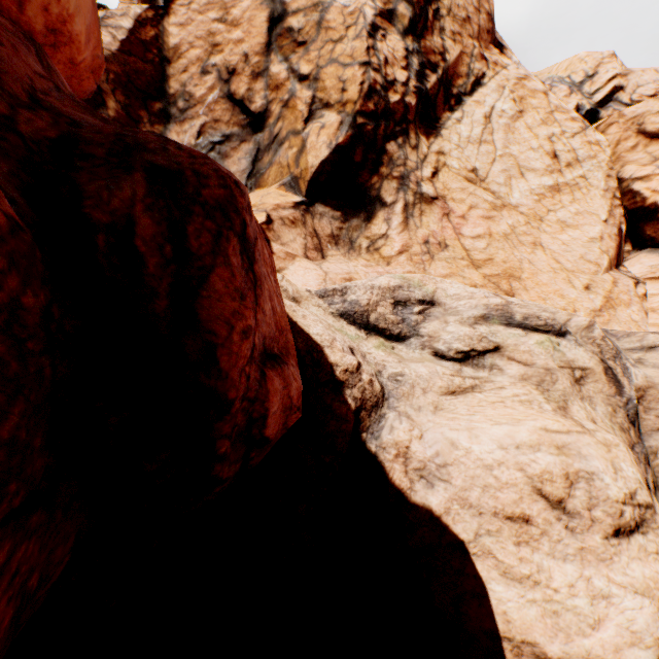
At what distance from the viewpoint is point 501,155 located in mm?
15500

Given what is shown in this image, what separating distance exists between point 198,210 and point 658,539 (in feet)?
19.8

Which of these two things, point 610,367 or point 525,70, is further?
point 525,70

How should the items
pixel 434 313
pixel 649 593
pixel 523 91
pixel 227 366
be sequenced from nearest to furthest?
pixel 227 366 < pixel 649 593 < pixel 434 313 < pixel 523 91

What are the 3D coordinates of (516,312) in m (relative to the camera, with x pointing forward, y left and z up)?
(6.32, -3.58, 0.33)

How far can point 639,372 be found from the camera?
5715 mm

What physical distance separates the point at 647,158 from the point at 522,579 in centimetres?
2233

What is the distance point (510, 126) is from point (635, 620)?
19.0 metres

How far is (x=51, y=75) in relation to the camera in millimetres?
2945

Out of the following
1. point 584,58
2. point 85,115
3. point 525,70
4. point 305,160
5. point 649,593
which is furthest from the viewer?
point 584,58

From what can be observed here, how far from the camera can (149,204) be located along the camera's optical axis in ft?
7.22

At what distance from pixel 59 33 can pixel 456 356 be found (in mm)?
8973

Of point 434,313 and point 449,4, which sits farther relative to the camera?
point 449,4

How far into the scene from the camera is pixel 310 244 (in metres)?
11.5

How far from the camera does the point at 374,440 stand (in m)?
5.60

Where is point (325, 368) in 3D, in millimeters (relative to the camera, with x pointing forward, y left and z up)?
(5473, 60, -641)

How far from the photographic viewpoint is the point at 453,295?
7.12m

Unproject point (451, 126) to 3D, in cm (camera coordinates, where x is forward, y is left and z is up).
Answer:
(1548, -573, 956)

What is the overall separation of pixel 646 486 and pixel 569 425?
1031 millimetres

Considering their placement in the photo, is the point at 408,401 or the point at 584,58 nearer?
the point at 408,401

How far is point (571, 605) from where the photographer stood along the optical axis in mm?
3797

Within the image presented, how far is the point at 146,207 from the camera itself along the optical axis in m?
2.17

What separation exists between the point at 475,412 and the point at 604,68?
26.9m
